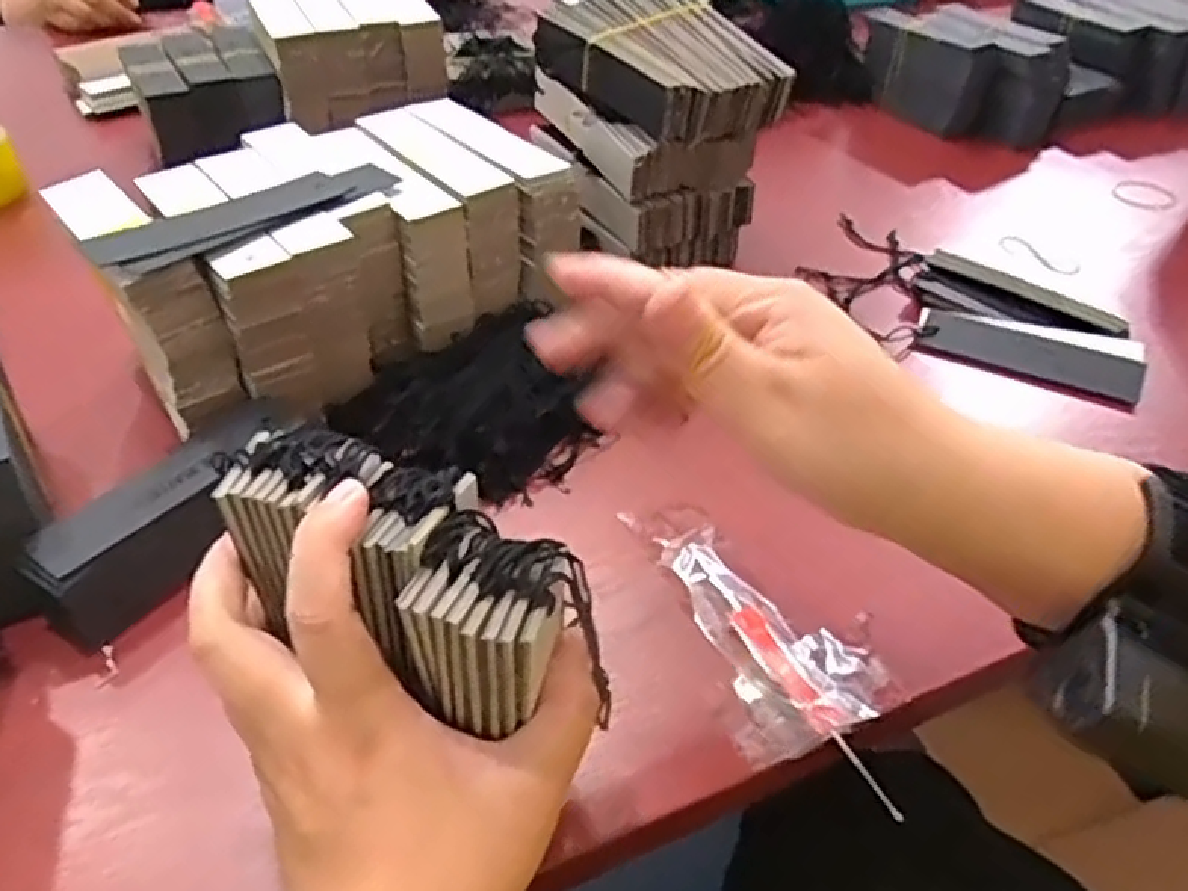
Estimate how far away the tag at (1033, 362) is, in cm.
55.6
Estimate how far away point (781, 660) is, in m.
0.395
